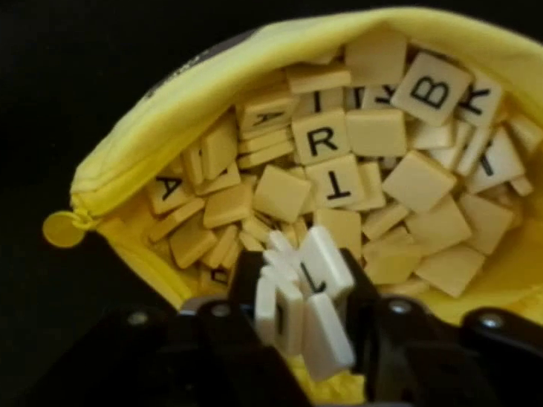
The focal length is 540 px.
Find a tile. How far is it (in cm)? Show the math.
Pixel: (434, 84)
Opposite edges: (404, 75), (457, 103)
Size in the image = √((457 - 404)² + (103 - 75)²) = 60 px
True size ≈ 1.9 cm
Depth = focal length · true size / size in the image = 540 · 1.9 / 60 = 17.1 cm
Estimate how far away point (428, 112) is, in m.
0.177
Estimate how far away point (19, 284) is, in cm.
25.0
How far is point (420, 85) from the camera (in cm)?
17.5
